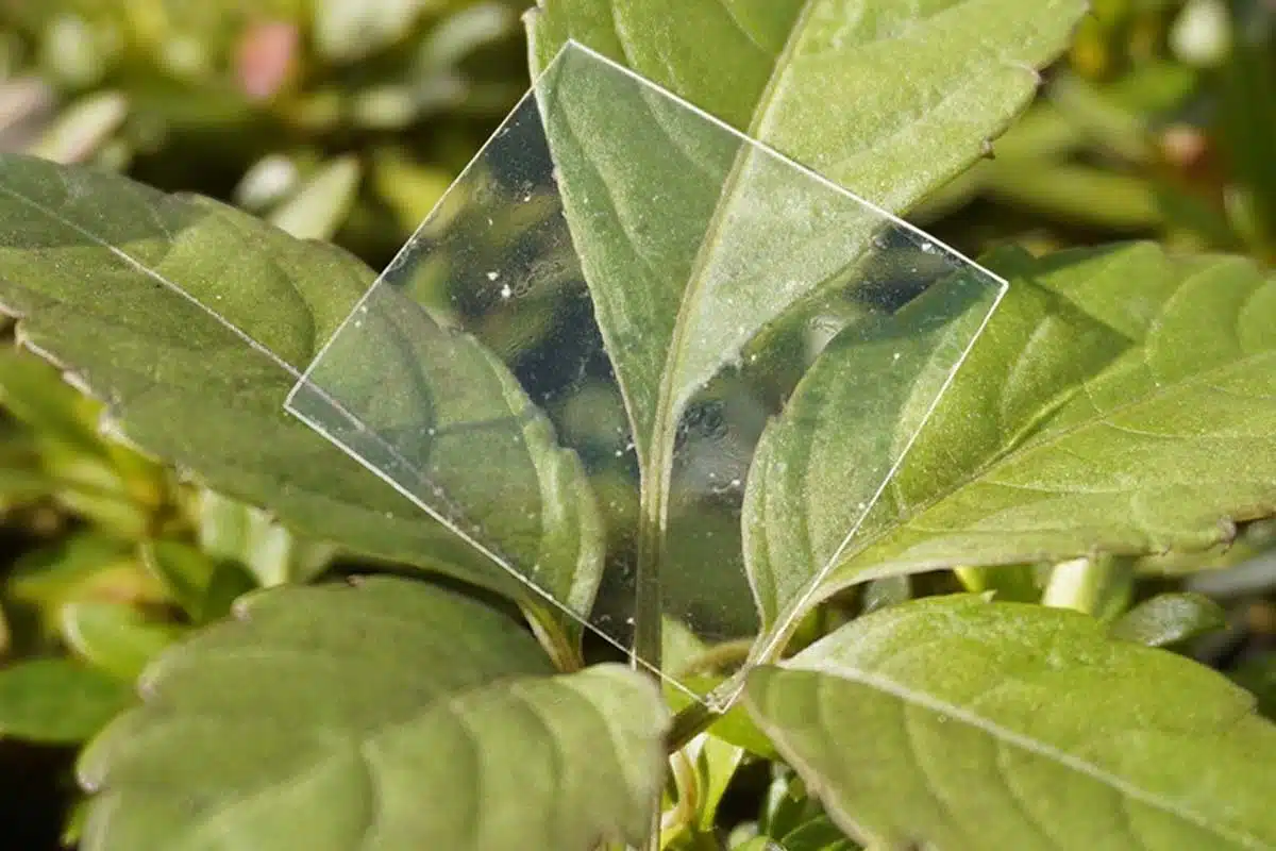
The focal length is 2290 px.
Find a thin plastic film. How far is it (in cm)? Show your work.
Pixel: (630, 350)
Opposite edges: (323, 431), (971, 263)
Apparent size = sqrt((971 - 323)^2 + (431 - 263)^2) = 669 px
Actual size: about 2.5 cm
Depth = focal length * actual size / apparent size = 2290 * 2.5 / 669 = 8.6 cm
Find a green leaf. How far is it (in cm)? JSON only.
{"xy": [115, 637], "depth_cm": 10.8}
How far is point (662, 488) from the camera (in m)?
0.085
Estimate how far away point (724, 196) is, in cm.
8.8
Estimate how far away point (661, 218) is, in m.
0.088
